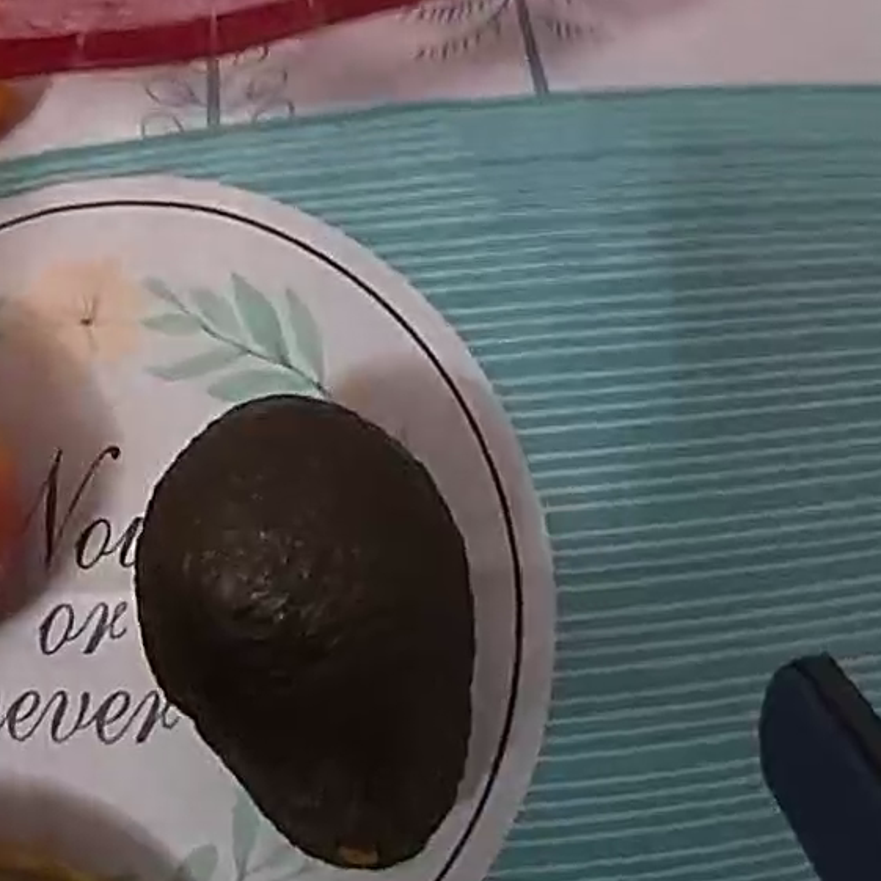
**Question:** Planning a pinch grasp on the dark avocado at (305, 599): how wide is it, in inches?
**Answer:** Approximately 2.8in.

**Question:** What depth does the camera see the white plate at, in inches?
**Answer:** Approximately 8.5in.

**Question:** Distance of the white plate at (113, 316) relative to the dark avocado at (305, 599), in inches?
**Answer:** Approximately 4.0in.

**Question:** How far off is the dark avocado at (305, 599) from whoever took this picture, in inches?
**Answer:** Approximately 5.6in.

